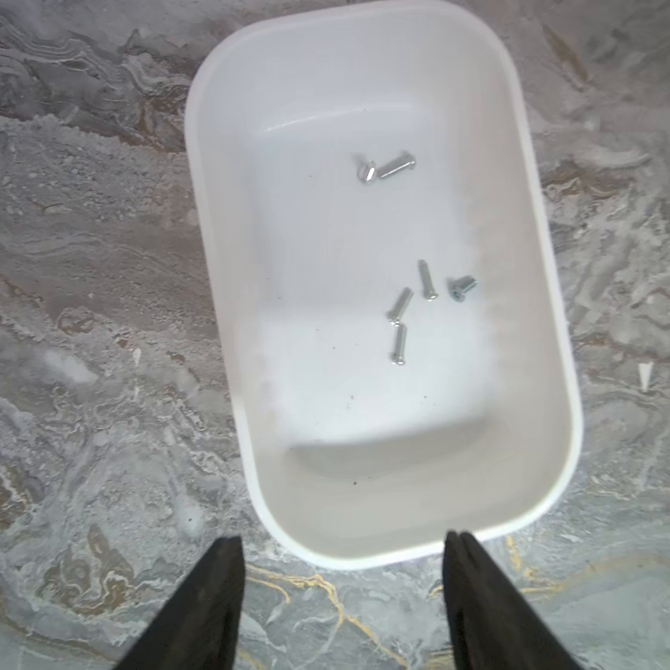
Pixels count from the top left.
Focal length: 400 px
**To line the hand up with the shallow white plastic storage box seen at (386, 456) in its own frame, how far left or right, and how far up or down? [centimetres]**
Move the gripper 2.6 cm to the right and 9.0 cm down.

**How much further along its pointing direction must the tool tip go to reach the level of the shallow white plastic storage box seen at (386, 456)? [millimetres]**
About 120 mm along the axis.

